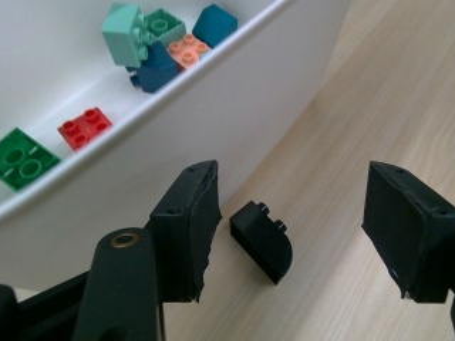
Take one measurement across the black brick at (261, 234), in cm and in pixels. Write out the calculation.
Real span ≈ 4.5 cm
Edge pixels: (240, 210), (289, 265)
Span in pixels = √((289 − 240)² + (265 − 210)²) = 74 px
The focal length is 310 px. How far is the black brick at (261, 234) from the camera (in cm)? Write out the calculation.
Depth = focal length × real span / span in pixels = 310 × 4.5 / 74 = 18.9 cm
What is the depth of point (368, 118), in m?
0.28
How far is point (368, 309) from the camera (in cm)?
20.1
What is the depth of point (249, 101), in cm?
13.8
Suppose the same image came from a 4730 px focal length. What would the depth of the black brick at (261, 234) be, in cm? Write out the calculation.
Depth = focal length × real span / span in pixels = 4730 × 4.5 / 74 = 287.6 cm
